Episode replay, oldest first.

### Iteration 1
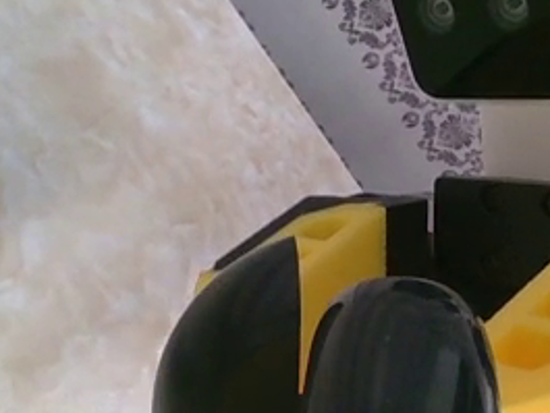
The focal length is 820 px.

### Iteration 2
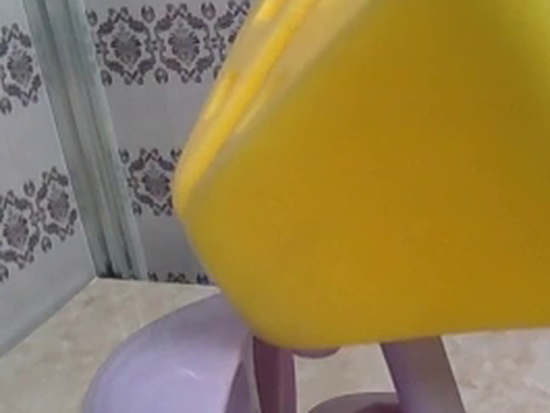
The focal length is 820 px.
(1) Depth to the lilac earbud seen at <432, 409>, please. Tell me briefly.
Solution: About 7.9 cm.
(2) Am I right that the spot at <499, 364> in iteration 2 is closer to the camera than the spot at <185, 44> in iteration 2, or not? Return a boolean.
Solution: true
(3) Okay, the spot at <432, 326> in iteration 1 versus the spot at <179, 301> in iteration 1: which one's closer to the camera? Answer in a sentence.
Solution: The closer one is the spot at <432, 326> in iteration 1.
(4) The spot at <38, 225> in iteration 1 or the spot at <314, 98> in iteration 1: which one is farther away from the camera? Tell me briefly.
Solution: Probably the spot at <314, 98> in iteration 1.
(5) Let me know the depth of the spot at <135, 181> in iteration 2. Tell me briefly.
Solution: Somewhere near 83.3 cm.
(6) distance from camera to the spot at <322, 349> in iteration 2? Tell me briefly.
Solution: About 7.0 cm.
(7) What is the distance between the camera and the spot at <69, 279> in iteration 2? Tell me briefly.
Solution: Maybe 82.3 cm.
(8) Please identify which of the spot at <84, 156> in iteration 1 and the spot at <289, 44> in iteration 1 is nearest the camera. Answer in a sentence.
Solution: That would be the spot at <84, 156> in iteration 1.
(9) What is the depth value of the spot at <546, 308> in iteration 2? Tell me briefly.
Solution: Close to 5.8 cm.
